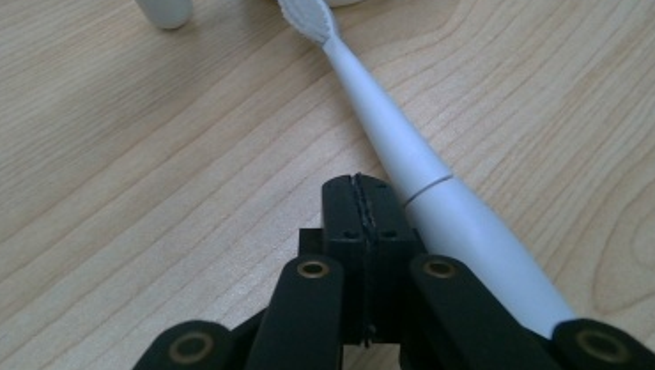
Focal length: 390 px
What distance is the toothbrush seen at (x=416, y=177) from the camera at? Report lengths in mm.
~101 mm.
What distance is the point at (x=115, y=73) from the camera at? Report lengths in mm.
~131 mm.
What distance is the point at (x=399, y=206) from the camera at? Report lengths in mm.
~97 mm.
What distance is the point at (x=135, y=239) from the camera at? Report lengths in mm.
~111 mm.
What distance is the point at (x=620, y=105) from the camera at? Report lengths in mm.
~131 mm.
What distance is the point at (x=133, y=330) from the camera at? Report lengths in mm.
~102 mm.
Roughly how far is the point at (x=156, y=227) from the toothbrush seen at (x=416, y=177) in the actual scene? Report lengths in mm.
~76 mm.
What's the range from the camera to the point at (x=156, y=227)? Report lengths in mm.
~112 mm.
